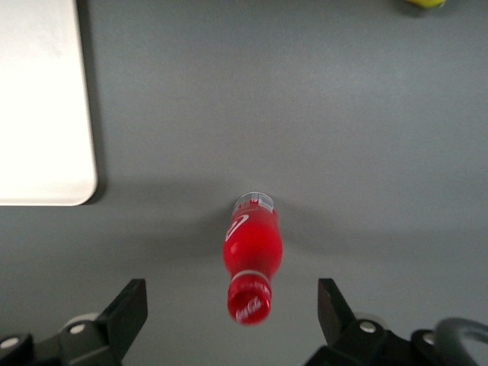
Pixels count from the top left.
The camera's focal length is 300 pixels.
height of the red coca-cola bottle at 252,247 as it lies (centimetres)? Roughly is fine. 18
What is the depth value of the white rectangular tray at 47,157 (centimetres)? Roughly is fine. 34
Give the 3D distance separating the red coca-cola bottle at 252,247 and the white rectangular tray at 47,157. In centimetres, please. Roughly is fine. 28
